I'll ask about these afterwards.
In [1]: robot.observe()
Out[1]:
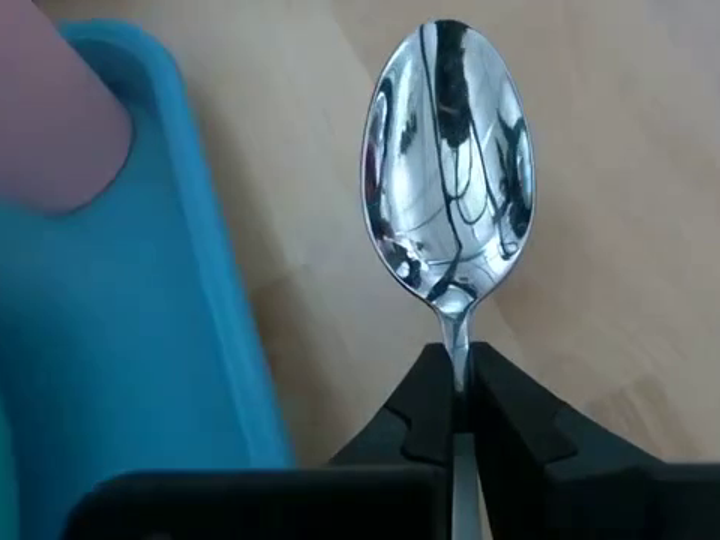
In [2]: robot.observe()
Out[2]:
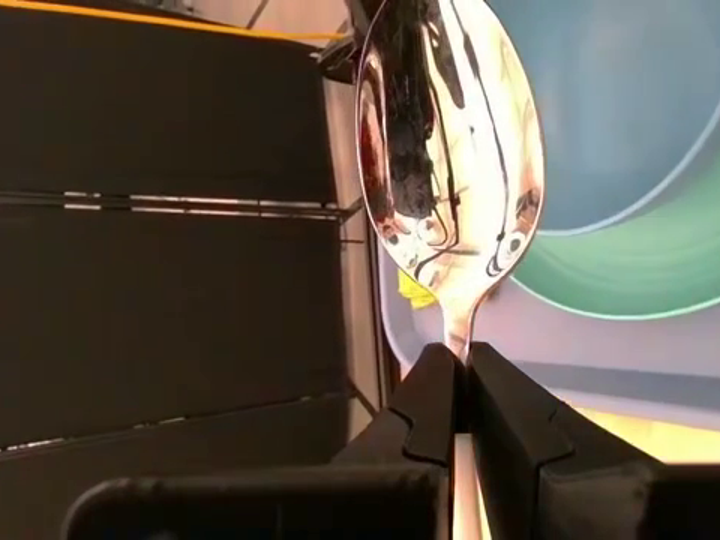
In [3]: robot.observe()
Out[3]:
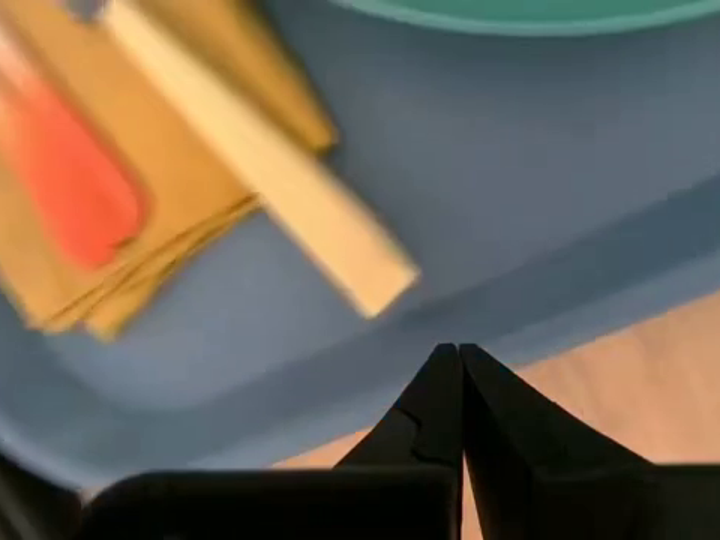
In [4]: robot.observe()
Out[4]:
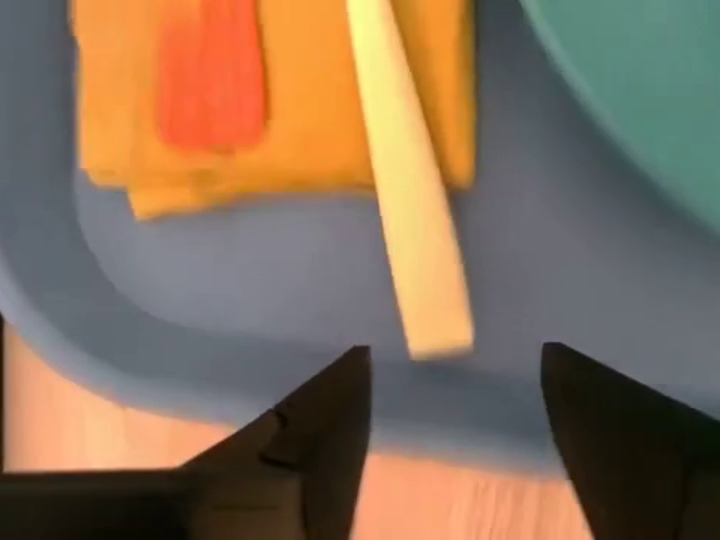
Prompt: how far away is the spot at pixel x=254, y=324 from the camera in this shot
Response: 15.5 cm

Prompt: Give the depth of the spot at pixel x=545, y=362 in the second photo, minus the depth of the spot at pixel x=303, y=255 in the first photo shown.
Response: 16.3 cm

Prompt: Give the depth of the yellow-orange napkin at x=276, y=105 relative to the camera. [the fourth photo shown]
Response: 13.8 cm

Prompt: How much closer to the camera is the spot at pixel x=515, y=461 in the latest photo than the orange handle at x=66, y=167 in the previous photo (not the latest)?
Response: 2.8 cm

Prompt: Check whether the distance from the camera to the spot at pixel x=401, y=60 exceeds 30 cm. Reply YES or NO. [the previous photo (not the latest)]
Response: NO

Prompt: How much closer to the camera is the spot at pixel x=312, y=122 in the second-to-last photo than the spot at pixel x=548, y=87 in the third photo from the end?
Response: 13.6 cm

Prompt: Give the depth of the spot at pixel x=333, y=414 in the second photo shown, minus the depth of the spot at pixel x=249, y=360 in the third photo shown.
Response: 216.3 cm

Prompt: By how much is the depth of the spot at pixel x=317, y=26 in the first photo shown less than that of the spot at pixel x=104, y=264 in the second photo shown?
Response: 166.4 cm

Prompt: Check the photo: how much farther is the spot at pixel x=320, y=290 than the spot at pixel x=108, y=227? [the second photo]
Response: 42.2 cm

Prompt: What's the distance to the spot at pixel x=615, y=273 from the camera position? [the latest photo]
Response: 13.1 cm

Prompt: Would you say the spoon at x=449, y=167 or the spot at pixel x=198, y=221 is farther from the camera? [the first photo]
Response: the spot at pixel x=198, y=221

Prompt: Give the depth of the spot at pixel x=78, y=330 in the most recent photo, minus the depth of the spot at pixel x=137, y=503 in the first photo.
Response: 11.1 cm

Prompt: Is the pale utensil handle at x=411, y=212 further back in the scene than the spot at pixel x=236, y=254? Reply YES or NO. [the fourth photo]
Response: NO

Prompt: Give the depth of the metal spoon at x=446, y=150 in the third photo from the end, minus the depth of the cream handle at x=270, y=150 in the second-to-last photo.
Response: -2.3 cm

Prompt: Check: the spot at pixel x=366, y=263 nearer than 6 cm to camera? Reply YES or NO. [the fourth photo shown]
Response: NO

